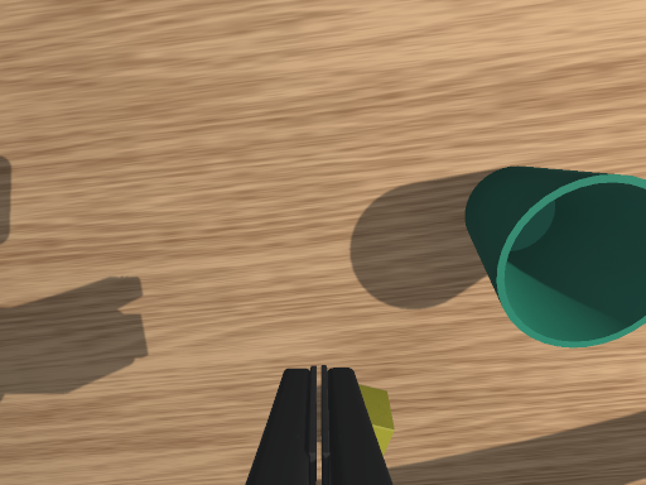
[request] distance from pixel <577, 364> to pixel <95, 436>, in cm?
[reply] 33.0 centimeters
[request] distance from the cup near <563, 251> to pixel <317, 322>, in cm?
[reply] 14.3 centimeters
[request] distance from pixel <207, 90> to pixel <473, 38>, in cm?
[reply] 13.5 centimeters
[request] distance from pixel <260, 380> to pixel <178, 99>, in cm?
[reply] 17.9 centimeters
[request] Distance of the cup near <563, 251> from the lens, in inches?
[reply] 8.7 inches
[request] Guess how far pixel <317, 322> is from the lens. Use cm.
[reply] 26.4 centimeters
